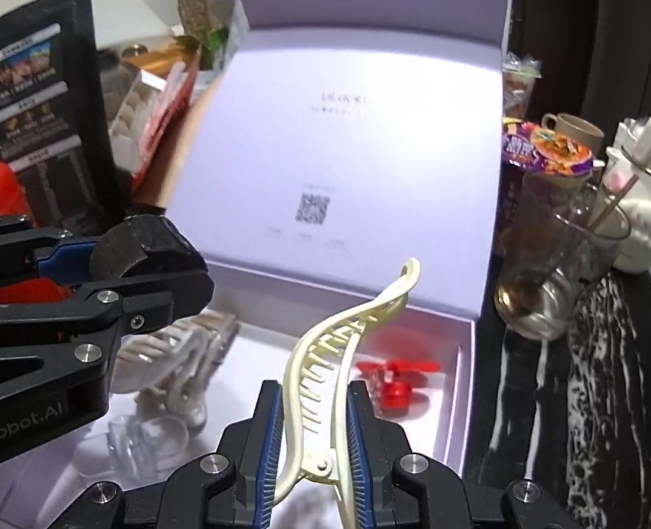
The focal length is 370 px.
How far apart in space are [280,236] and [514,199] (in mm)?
191

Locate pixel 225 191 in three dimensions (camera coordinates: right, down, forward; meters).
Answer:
(-0.068, -0.051, 0.249)

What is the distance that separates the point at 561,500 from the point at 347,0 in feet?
1.277

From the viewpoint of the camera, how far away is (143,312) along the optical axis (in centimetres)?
10.6

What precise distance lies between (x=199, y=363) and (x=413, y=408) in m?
0.136

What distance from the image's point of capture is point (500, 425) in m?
0.205

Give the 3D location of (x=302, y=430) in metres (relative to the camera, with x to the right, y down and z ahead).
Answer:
(-0.006, 0.045, 0.094)

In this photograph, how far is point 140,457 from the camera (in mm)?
172

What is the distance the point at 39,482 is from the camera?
0.488 feet

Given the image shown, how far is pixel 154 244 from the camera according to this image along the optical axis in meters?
0.119

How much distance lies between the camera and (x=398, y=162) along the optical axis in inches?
8.97

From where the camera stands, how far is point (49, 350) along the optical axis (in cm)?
6.7

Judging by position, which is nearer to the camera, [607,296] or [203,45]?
[607,296]

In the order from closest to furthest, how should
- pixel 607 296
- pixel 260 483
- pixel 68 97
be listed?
1. pixel 260 483
2. pixel 68 97
3. pixel 607 296

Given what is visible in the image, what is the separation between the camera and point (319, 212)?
230 mm

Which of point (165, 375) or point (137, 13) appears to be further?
point (137, 13)

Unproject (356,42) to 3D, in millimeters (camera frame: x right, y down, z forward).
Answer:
(26, -180, 262)

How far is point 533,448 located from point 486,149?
0.194m

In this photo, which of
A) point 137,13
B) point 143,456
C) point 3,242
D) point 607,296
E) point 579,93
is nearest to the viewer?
point 3,242

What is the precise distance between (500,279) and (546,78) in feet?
11.673

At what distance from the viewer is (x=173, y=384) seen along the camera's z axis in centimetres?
19.6

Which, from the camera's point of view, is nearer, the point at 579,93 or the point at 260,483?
the point at 260,483

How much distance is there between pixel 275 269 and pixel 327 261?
33 mm
